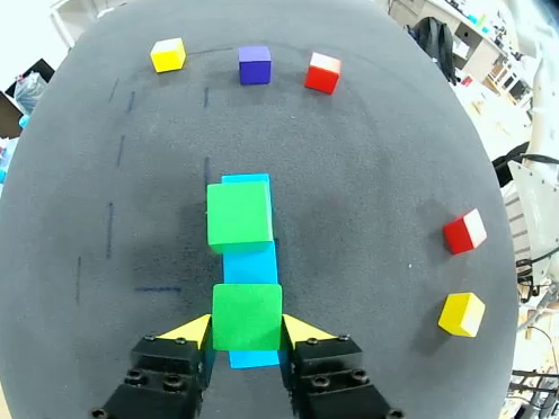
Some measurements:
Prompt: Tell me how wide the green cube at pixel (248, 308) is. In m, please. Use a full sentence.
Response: The width of the green cube at pixel (248, 308) is 0.028 metres.

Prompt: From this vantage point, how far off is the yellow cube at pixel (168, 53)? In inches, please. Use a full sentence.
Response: In this image, the depth of the yellow cube at pixel (168, 53) is roughly 7.7 inches.

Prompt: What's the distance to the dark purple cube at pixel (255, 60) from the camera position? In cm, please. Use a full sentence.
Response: Seen from the camera, the dark purple cube at pixel (255, 60) lies at a depth of 18.0 centimetres.

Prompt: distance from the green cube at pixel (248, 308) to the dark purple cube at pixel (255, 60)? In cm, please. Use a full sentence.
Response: The green cube at pixel (248, 308) and the dark purple cube at pixel (255, 60) are 20.8 centimetres apart.

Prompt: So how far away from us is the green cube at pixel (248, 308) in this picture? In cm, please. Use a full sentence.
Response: The depth of the green cube at pixel (248, 308) is 9.2 centimetres.

